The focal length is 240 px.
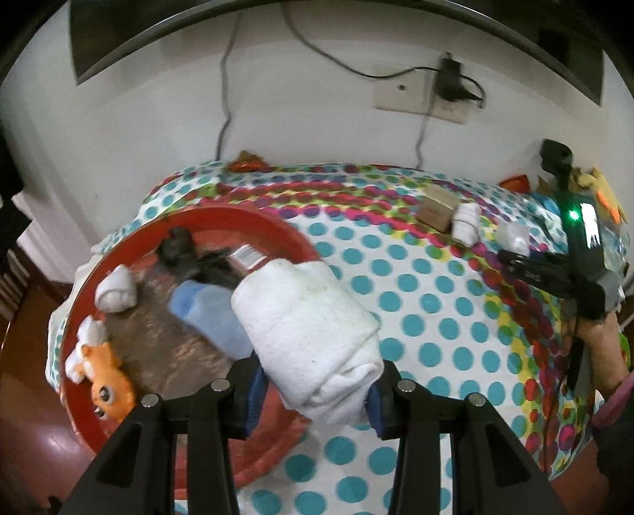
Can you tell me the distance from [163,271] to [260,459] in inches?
9.81

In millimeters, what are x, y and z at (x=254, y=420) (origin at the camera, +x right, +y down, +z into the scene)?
(-20, 51, 72)

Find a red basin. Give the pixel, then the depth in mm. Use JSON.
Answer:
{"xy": [246, 222], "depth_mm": 287}

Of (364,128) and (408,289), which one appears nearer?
(408,289)

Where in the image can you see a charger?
(450, 81)

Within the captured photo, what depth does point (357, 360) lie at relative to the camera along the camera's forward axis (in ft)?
0.270

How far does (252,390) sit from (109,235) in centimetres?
81.6

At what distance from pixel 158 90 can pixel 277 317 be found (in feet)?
1.622

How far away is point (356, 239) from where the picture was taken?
292 mm

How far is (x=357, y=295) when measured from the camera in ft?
0.794

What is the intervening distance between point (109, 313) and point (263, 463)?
26.7cm

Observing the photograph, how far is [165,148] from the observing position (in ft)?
1.283

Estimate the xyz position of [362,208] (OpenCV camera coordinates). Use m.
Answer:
(0.069, -0.091, 0.329)

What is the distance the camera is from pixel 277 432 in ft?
0.527

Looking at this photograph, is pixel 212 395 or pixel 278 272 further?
pixel 278 272

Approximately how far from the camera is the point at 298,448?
153mm

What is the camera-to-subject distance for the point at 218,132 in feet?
1.224

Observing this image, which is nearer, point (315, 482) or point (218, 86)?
point (315, 482)

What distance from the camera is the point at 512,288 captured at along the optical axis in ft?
0.768
